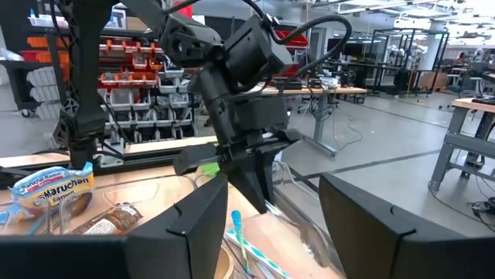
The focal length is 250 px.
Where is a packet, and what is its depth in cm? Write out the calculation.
Location: (54, 183)
Edge pixels: (37, 171), (52, 211)
Apparent size = √((52 − 37)² + (211 − 171)²) = 43 px
Actual size ≈ 7.3 cm
Distance from the camera = focal length × actual size ÷ apparent size = 250 × 7.3 ÷ 43 = 42.4 cm
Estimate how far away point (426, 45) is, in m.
5.191
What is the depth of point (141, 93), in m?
2.120
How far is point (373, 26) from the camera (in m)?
5.203
